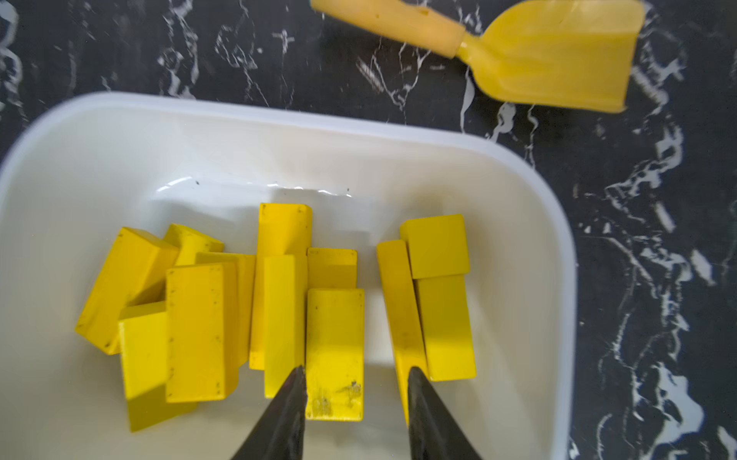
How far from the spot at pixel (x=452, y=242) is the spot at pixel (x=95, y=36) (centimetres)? My estimate is 28.2 centimetres.
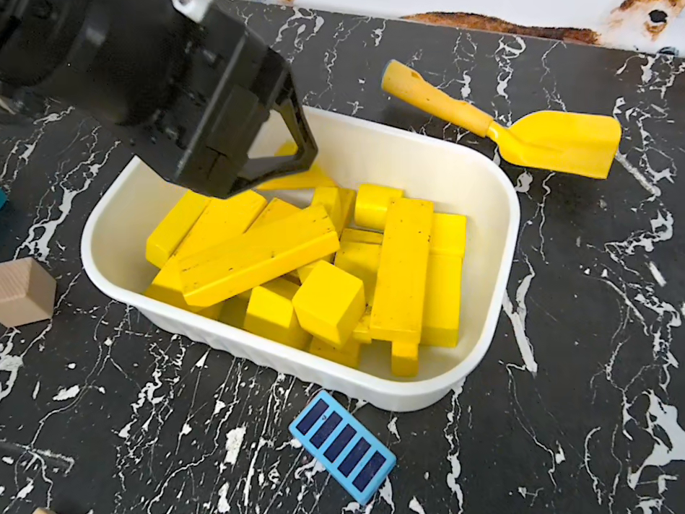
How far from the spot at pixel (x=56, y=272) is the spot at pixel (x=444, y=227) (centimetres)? My estimate is 27.7 centimetres.
